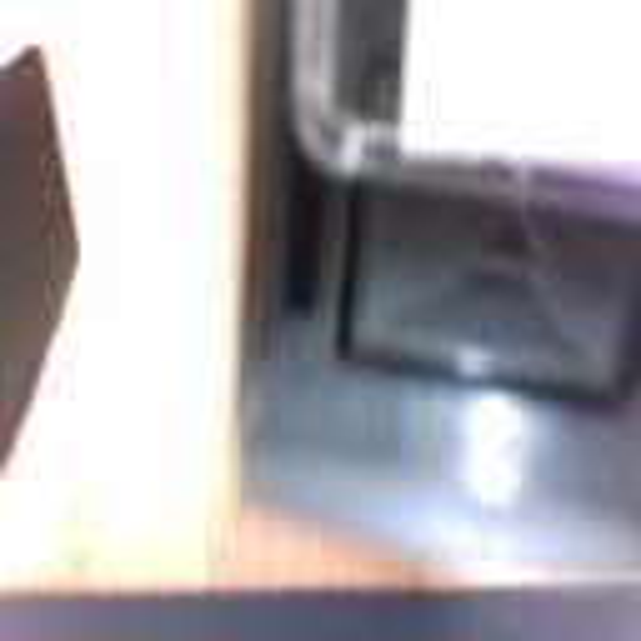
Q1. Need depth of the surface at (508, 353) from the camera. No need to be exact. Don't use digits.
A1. one hundred sixty-eight millimetres

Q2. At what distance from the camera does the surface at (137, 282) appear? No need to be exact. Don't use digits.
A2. one hundred seventy-two millimetres

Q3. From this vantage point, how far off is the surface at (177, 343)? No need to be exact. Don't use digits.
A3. one hundred seventy-five millimetres

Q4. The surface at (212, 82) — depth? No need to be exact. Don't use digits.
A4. one hundred sixty millimetres

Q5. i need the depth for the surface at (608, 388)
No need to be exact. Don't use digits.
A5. one hundred sixty-eight millimetres

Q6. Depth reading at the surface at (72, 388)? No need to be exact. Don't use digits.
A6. one hundred seventy-eight millimetres

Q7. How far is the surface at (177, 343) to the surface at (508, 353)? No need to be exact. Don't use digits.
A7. ninety-one millimetres

